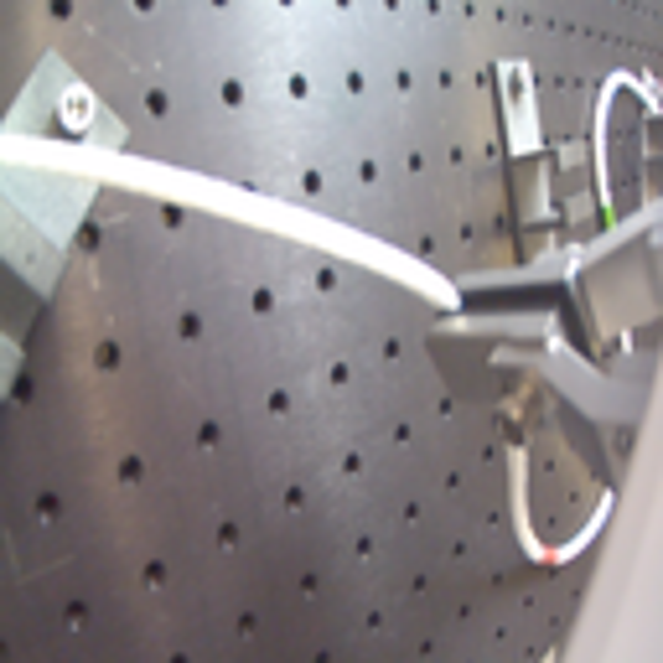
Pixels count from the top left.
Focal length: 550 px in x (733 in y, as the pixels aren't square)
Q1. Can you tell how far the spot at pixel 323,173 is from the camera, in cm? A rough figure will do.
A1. 18 centimetres

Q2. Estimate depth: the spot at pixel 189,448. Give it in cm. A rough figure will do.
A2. 15 centimetres

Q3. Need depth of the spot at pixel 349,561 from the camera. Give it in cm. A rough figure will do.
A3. 19 centimetres

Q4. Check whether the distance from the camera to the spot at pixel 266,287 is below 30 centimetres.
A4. yep

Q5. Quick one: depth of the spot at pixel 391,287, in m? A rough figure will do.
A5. 0.20 metres

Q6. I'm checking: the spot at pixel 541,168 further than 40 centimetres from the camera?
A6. nope

